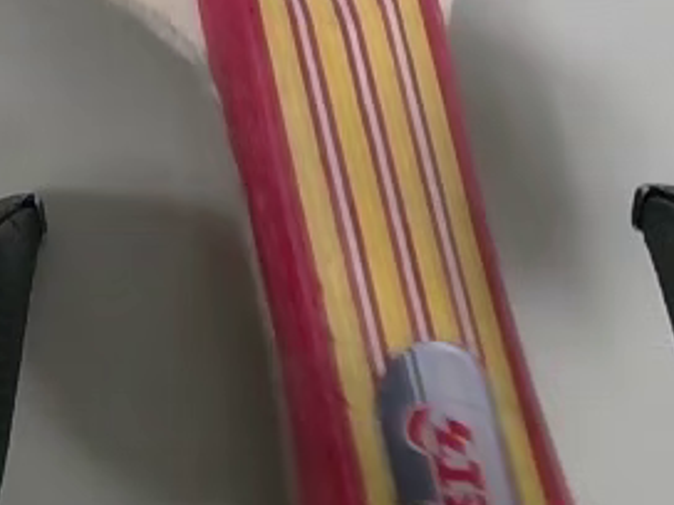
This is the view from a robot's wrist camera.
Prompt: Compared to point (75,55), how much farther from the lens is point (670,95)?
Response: 21 mm.

